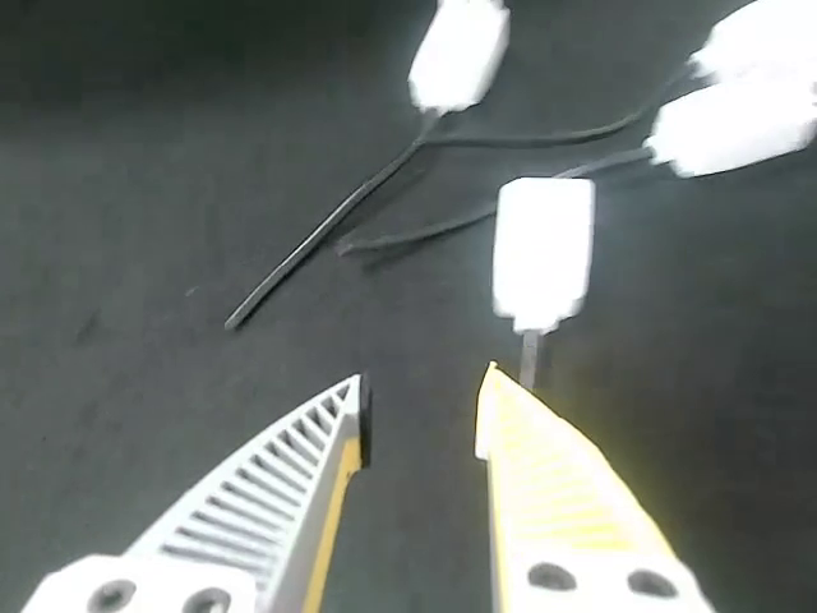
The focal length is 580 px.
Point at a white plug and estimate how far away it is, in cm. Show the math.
Pixel: (461, 51)
Edges: (424, 39), (495, 70)
Span in the image = √((495 − 424)² + (70 − 39)²) = 77 px
Real span ≈ 3.6 cm
Distance = focal length × real span ÷ span in the image = 580 × 3.6 ÷ 77 = 27.1 cm
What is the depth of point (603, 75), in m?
0.266
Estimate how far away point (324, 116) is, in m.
0.279
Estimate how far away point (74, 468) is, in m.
0.208
